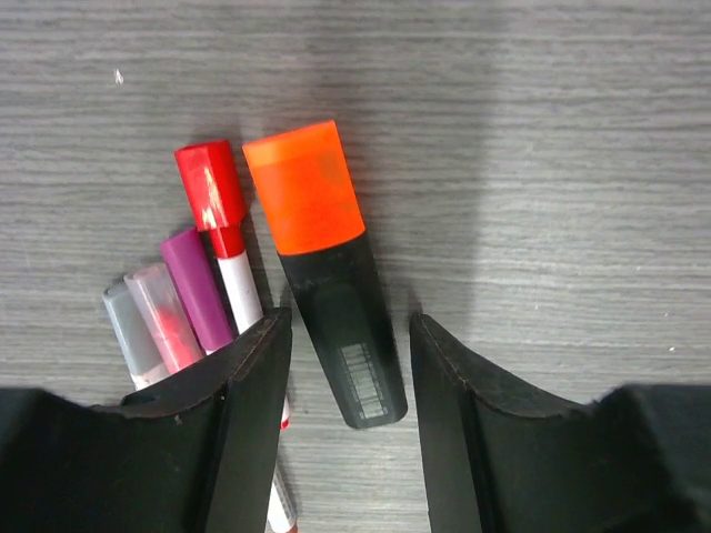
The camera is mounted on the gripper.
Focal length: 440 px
[INFO] pixel column 217, row 268 camera range: 5.6 in
[INFO] greater camera distance (pixel column 499, row 168, pixel column 21, row 445): Pixel column 499, row 168
[INFO] estimated depth of pixel column 46, row 77: 4.8 in
[INFO] measured depth of pixel column 553, row 137: 5.0 in
[INFO] estimated 3D distance, pixel column 600, row 60 to pixel column 21, row 445: 5.7 in
[INFO] range to pixel column 604, row 180: 5.1 in
[INFO] measured depth of pixel column 600, row 60: 4.6 in
